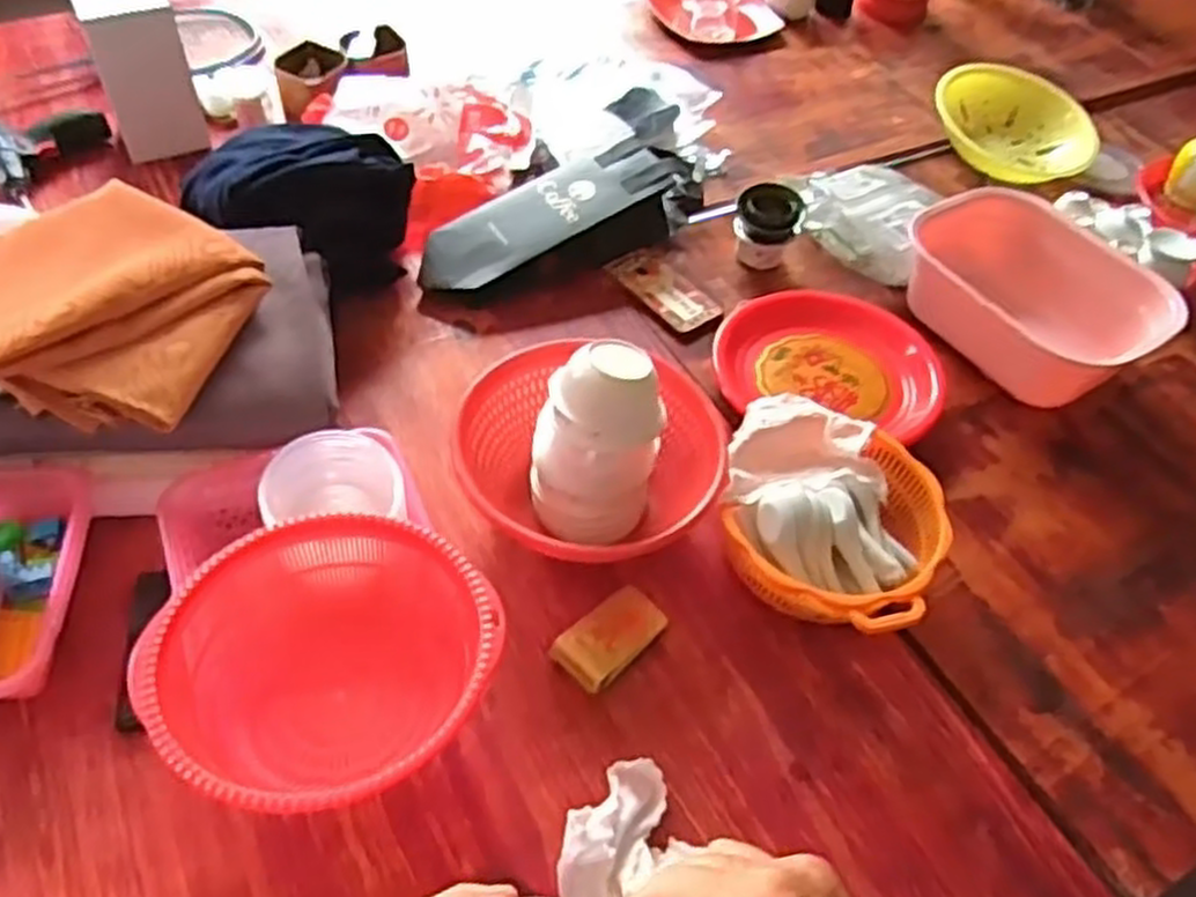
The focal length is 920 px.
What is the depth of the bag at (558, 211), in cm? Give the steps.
Edges: (422, 252), (698, 181)
Actual size ≈ 36.0 cm
Size in pixels = √((698 - 422)² + (252 - 181)²) = 285 px
Depth = focal length × actual size / size in pixels = 920 × 36.0 / 285 = 116.2 cm
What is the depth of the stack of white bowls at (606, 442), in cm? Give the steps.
Edges: (620, 340), (572, 543)
Actual size ≈ 19.6 cm
Size in pixels = √((620 - 572)² + (543 - 340)²) = 209 px
Depth = focal length × actual size / size in pixels = 920 × 19.6 / 209 = 86.3 cm
